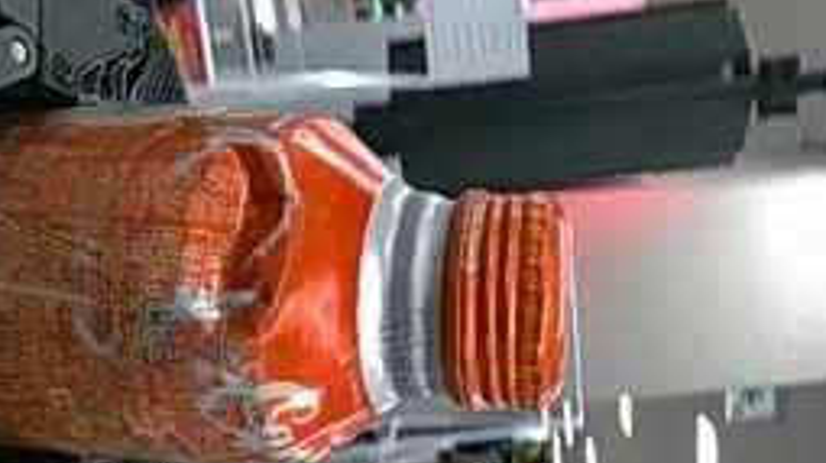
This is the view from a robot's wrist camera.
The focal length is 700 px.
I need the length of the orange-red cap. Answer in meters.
0.038 m.

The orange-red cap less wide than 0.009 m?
No.

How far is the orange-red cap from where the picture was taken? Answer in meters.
0.122 m.

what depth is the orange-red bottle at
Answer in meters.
0.115 m.

